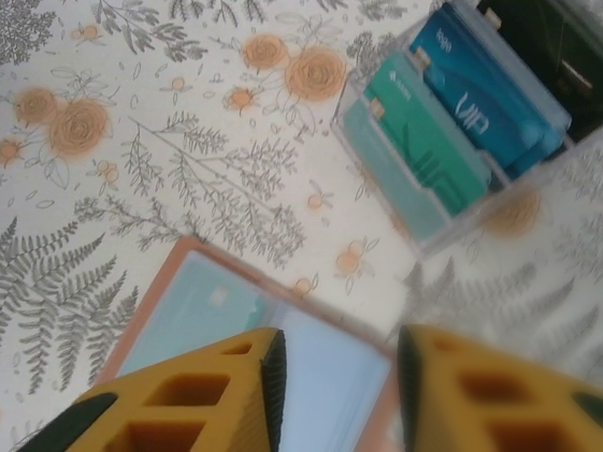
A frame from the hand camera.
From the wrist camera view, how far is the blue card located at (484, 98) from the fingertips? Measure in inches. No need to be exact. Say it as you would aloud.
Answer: six inches
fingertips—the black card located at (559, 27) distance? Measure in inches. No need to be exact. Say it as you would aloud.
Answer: seven inches
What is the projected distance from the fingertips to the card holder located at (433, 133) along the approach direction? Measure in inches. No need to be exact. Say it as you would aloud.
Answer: six inches
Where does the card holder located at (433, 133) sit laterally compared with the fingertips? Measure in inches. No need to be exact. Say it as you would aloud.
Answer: right by two inches
